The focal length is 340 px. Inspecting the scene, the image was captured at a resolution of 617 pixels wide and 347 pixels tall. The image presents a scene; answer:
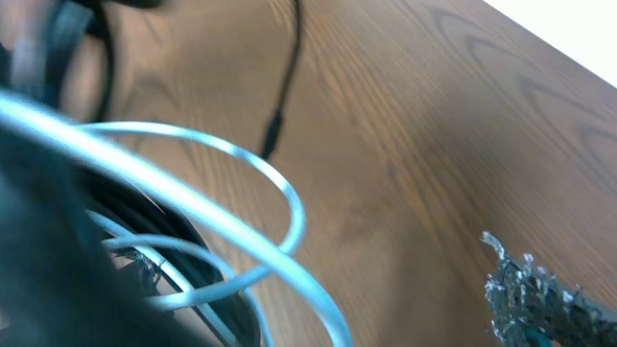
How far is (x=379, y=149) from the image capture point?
37.7 centimetres

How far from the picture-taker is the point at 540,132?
391mm

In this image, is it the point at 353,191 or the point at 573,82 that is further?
the point at 573,82

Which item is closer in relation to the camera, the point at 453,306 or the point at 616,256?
the point at 453,306

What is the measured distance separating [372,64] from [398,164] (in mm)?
178

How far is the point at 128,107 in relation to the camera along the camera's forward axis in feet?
1.390

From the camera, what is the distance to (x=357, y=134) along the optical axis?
15.42 inches

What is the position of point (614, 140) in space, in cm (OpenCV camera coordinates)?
(35.5, -3.8, 38.2)

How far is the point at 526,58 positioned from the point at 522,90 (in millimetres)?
79

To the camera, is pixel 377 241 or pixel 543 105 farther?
pixel 543 105

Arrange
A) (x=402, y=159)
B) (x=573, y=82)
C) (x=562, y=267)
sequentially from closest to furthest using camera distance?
(x=562, y=267)
(x=402, y=159)
(x=573, y=82)

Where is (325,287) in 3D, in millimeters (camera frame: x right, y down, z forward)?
(14, 97, 287)

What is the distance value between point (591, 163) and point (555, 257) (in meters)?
0.138

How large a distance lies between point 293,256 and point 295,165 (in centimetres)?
10.3

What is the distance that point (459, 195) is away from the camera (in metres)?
0.340

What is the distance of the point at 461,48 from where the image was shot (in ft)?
1.608

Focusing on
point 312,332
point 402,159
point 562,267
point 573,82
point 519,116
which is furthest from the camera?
point 573,82

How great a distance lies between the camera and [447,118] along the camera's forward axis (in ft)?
1.329

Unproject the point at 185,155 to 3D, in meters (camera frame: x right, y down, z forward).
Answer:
(-0.136, -0.020, 0.377)

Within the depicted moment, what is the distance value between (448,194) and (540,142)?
14.2 centimetres

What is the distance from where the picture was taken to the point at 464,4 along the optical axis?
567mm

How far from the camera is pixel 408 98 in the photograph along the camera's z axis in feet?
1.398

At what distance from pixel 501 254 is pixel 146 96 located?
17.29 inches
